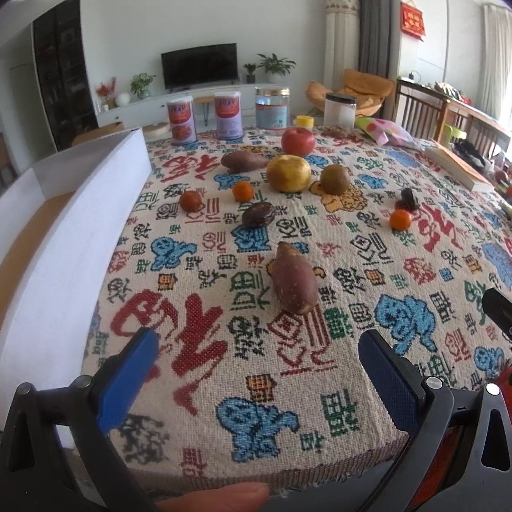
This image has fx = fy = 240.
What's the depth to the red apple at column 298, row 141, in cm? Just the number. 41.3
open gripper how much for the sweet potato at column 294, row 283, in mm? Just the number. 37
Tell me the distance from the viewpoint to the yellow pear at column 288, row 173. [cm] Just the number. 32.3
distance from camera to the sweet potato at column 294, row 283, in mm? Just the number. 198
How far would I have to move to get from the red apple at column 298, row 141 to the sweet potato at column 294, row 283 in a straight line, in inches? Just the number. 12.9
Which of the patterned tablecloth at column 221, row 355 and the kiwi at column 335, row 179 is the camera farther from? kiwi
